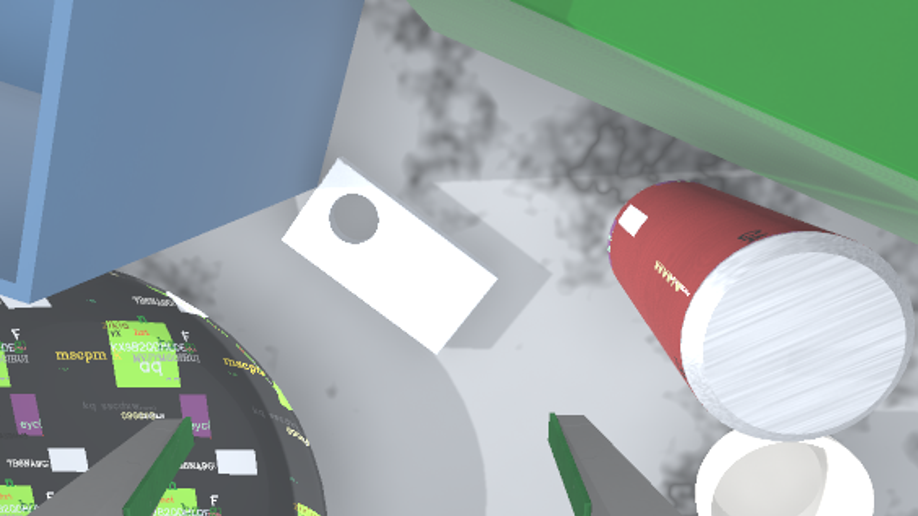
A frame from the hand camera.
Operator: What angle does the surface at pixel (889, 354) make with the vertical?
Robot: Around 90 deg
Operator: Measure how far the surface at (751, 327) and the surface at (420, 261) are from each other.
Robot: Around 15 cm
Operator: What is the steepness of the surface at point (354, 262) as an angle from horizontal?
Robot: Around 0 deg
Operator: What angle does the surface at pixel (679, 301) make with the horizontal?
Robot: Around 90 deg
